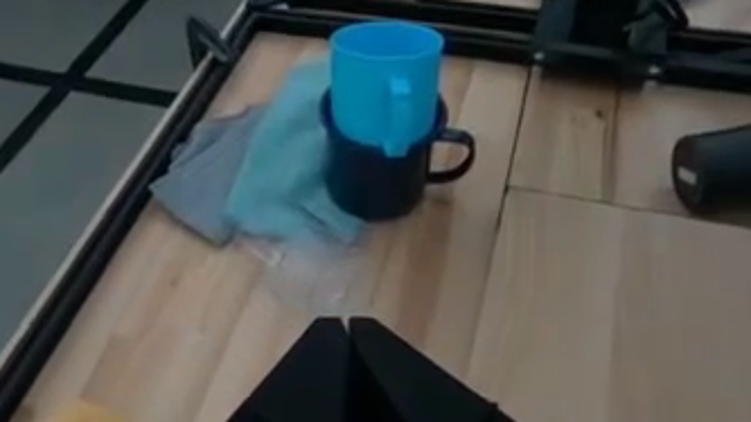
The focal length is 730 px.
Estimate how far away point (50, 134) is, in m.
2.132
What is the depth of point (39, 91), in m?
2.274
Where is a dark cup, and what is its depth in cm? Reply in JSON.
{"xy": [380, 181], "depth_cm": 58.9}
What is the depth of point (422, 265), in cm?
59.7
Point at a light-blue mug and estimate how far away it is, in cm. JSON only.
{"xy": [384, 53], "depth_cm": 57.5}
